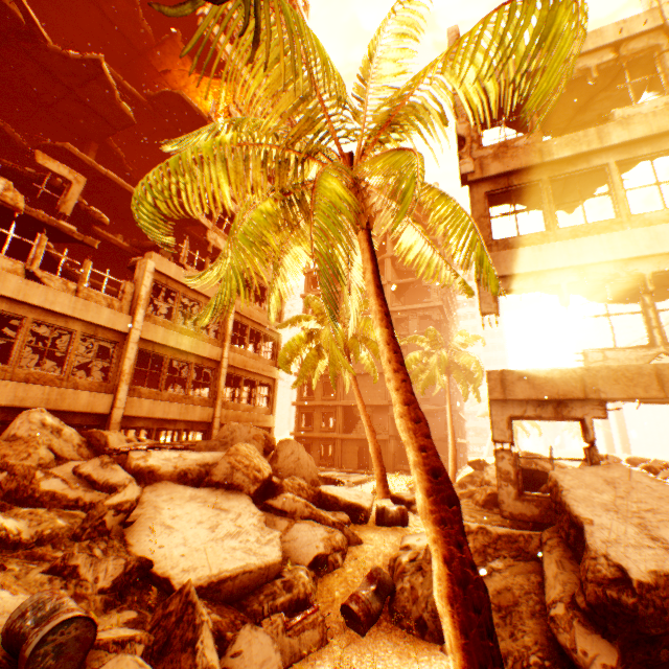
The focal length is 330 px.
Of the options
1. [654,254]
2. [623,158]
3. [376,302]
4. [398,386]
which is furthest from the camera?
[623,158]

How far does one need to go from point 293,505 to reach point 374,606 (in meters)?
3.35

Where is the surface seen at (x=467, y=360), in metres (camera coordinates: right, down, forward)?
(8.62, 1.66, 21.64)

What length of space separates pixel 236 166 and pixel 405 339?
21950mm

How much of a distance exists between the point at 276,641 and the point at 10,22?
23.0m

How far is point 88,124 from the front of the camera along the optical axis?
1831 centimetres

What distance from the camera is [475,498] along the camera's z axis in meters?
11.3

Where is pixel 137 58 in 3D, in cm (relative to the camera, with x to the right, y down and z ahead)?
(-1209, -1697, 2053)

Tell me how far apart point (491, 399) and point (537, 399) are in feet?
2.95

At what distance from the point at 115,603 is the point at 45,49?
21469mm

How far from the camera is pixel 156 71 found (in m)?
21.3

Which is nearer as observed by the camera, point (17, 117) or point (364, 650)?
point (364, 650)

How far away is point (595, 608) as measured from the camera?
3.55 meters

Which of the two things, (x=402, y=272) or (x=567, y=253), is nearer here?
(x=567, y=253)

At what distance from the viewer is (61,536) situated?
5.28 meters

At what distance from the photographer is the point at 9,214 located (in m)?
10.6

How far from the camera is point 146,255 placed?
14.1 m

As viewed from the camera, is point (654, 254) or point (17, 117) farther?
point (17, 117)

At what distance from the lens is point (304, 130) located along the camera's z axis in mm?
4461

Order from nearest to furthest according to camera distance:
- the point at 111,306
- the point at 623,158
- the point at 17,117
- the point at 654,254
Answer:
the point at 654,254, the point at 623,158, the point at 111,306, the point at 17,117

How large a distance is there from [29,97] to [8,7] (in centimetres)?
449

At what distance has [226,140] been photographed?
14.4 ft

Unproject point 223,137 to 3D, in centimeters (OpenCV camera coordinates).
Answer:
(-149, -264, 448)
